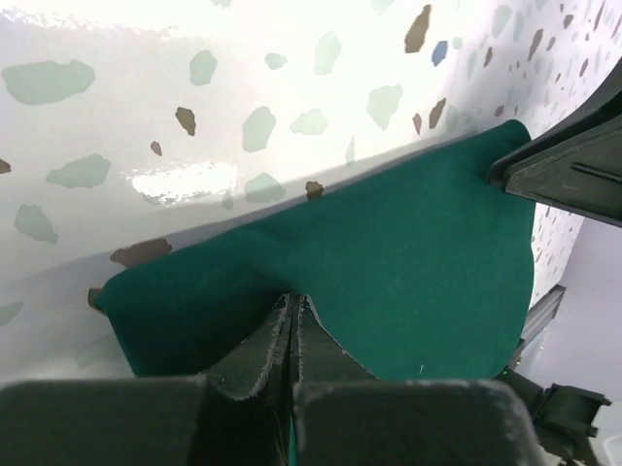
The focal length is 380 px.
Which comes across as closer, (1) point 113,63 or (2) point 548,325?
(1) point 113,63

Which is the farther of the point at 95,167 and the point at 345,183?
the point at 345,183

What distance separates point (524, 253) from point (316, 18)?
0.754ft

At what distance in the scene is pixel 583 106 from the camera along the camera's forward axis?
0.223 meters

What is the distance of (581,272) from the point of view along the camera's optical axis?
70.1cm

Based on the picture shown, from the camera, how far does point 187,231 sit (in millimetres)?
145

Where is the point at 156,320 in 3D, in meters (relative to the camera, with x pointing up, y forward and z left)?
(-0.026, 0.115, 0.049)

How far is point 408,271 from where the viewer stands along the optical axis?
0.638 ft

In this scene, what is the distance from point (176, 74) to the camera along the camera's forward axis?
12.2 cm

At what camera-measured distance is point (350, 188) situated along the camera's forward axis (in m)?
0.187

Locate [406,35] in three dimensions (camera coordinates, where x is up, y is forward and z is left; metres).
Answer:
(0.101, 0.189, -0.045)

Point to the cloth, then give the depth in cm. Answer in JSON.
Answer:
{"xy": [418, 252], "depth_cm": 19.9}

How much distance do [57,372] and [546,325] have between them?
0.840m

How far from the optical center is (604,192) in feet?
0.676

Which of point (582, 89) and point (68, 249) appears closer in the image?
point (68, 249)

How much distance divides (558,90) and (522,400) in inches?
16.11

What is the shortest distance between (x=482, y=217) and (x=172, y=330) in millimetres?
193

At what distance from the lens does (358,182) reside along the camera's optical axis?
0.196 metres
